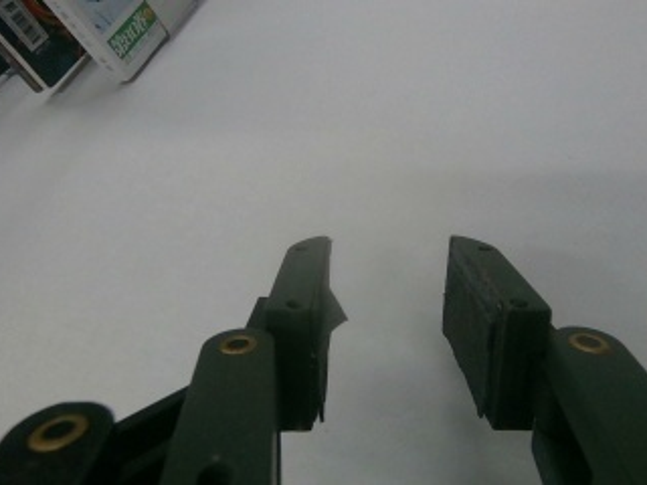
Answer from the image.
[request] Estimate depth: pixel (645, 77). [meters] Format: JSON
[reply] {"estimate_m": 0.144}
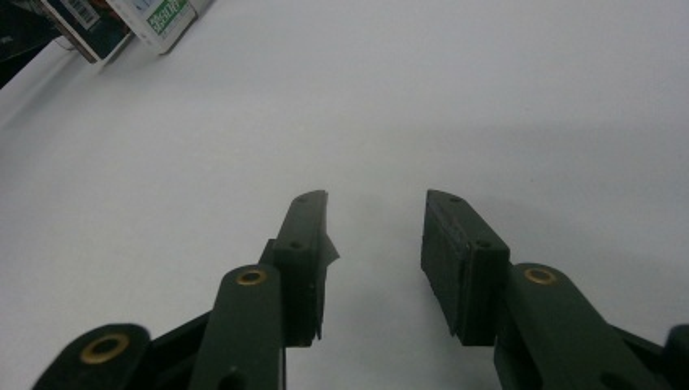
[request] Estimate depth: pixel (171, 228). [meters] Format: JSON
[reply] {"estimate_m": 0.176}
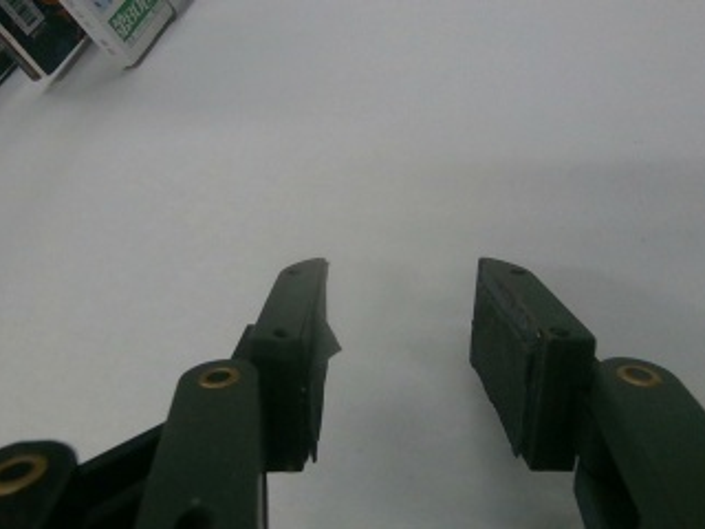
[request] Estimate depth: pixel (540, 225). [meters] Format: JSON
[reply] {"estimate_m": 0.132}
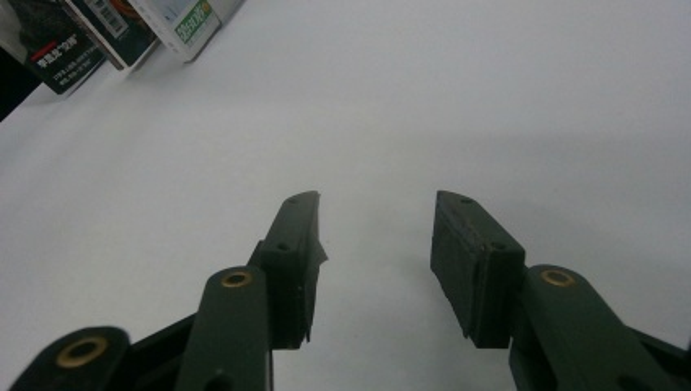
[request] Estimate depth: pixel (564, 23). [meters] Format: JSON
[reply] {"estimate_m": 0.168}
